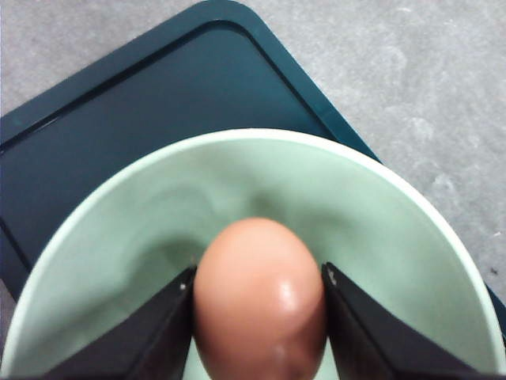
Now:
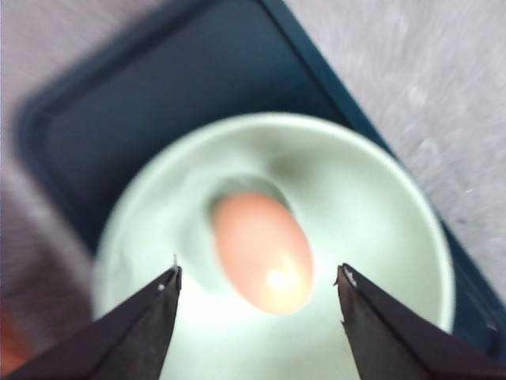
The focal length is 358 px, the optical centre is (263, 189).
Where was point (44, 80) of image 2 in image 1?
[4, 112]
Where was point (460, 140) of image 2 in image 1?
[478, 176]
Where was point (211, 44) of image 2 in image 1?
[194, 75]
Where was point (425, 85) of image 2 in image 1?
[431, 117]
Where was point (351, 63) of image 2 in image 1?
[348, 95]
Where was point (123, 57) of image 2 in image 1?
[95, 87]
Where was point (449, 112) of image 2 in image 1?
[461, 146]
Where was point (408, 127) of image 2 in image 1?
[417, 161]
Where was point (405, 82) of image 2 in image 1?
[409, 115]
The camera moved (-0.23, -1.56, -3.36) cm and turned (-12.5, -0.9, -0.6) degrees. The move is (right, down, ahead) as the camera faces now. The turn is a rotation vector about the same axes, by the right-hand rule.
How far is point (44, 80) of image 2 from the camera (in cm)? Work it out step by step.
Match in image 1: (4, 112)
Lens distortion: small
Without the rotation = (4, 112) rotated by (12.5, 0.9, 0.6) degrees = (-5, 23)
Shift in y = 23 - 80 = -57 px
Pixels from centre = 23 - 189 = -166 px
Depth = (focal length × move down - pixels from centre × move ahead) / shift = (358 × (-1.56) - (-166) × (-3.36)) / (-57) = (-558.48 - 557.76) / (-57) = -1116.24 / (-57) = 19.6 cm
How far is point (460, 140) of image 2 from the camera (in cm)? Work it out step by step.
Match in image 1: (478, 176)
Lens distortion: small
Without the rotation = (478, 176) rotated by (12.5, 0.9, 0.6) degrees = (493, 98)
Shift in y = 98 - 140 = -42 px
Pixels from centre = 98 - 189 = -91 px
Depth = (focal length × move down - pixels from centre × move ahead) / shift = (358 × (-1.56) - (-91) × (-3.36)) / (-42) = (-558.48 - 305.76) / (-42) = -864.24 / (-42) = 20.6 cm
